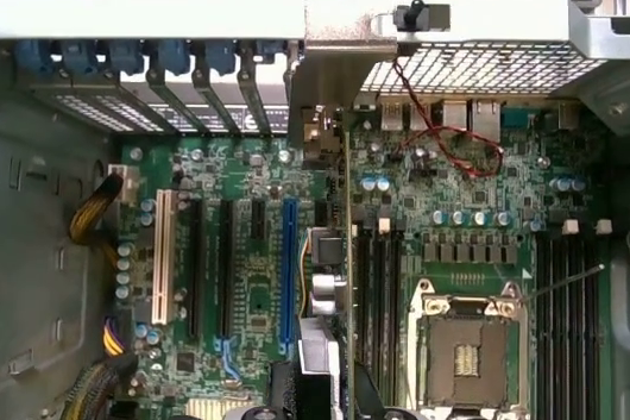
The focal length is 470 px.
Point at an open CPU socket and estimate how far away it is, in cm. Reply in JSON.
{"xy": [467, 357], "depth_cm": 30.0}
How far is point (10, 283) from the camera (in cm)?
21.4
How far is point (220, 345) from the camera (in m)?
0.294
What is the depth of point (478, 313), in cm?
30.0
